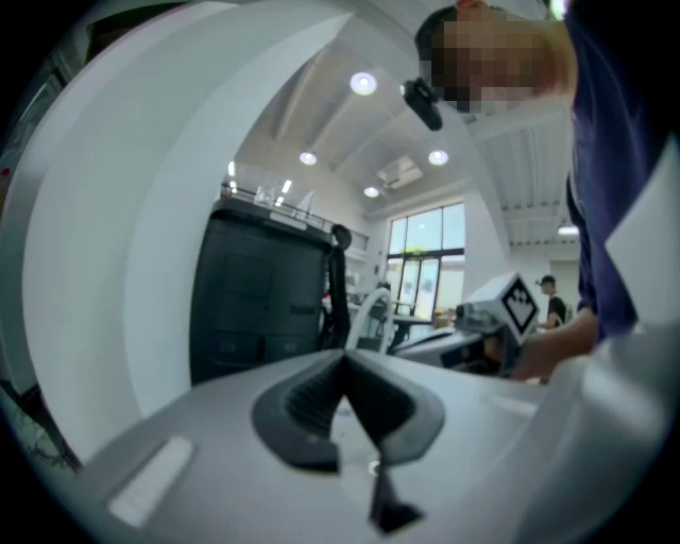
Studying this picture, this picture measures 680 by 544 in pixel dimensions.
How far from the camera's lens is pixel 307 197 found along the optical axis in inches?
231.77

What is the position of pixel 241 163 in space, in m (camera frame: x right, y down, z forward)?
(-3.493, -3.865, 4.443)

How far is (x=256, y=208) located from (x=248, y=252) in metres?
0.143

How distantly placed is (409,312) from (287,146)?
25.336 ft

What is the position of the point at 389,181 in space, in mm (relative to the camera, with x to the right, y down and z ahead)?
(1642, -3136, 4911)

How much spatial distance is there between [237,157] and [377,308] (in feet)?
21.291

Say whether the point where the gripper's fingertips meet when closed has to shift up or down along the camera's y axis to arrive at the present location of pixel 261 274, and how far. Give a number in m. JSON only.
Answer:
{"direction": "up", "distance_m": 0.047}

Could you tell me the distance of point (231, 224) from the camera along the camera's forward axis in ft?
1.479

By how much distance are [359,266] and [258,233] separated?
711.9cm

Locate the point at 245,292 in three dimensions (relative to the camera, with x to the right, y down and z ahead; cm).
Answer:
(-31.0, 6.5, 47.5)

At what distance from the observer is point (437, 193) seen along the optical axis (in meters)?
4.794

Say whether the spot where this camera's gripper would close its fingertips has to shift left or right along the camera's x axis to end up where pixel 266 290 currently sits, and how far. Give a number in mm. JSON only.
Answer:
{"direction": "left", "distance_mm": 263}

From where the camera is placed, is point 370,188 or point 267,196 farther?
point 370,188

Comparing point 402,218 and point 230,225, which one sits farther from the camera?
point 402,218

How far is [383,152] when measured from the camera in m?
4.715

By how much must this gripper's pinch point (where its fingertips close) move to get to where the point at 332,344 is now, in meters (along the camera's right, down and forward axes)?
(-0.053, 0.300, 0.636)

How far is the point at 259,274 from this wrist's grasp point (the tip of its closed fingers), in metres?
0.484

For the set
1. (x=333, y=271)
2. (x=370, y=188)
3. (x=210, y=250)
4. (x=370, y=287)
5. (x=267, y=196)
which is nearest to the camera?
(x=210, y=250)

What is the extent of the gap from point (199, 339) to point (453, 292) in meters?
5.600

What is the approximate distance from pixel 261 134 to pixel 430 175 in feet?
20.791

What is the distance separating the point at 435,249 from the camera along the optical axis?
5119 millimetres

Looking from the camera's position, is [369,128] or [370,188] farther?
[370,188]

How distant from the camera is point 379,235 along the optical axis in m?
7.056

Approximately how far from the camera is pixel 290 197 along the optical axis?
5718 mm

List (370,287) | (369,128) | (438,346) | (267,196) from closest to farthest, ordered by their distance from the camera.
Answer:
(438,346), (267,196), (369,128), (370,287)

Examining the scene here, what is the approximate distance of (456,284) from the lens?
4.341 m

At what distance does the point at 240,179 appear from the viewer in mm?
4701
